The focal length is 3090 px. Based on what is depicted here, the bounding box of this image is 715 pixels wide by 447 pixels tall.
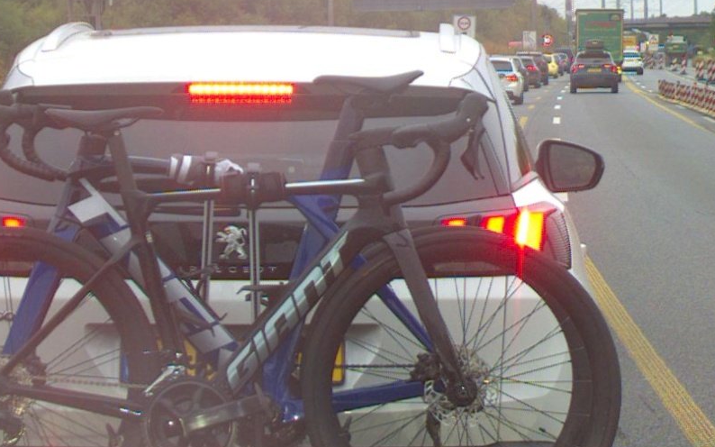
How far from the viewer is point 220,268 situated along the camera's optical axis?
22.4 ft

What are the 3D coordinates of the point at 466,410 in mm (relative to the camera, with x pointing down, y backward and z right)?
(398, -6623, 235)

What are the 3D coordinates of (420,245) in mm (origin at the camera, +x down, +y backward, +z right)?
(49, -6838, 138)

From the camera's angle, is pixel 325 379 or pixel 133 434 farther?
pixel 325 379

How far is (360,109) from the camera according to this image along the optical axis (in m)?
7.36

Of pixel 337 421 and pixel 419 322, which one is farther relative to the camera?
pixel 419 322

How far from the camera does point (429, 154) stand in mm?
7712

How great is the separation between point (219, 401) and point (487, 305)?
2.19 ft

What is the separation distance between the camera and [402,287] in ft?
21.3

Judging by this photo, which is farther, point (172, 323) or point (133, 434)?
point (172, 323)

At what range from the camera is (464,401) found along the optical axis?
21.5 ft

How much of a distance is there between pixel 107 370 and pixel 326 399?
33.8 inches

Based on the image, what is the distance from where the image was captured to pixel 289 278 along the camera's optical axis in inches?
259

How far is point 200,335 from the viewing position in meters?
6.72

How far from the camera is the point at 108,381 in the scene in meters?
7.16

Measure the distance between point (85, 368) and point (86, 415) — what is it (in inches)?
4.3

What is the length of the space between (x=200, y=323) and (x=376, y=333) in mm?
386

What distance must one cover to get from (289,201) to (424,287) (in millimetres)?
342

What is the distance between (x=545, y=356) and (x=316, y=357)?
2.21 feet

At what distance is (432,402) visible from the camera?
6952 mm

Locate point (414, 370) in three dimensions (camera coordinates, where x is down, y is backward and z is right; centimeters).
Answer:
(33, -707, 13)
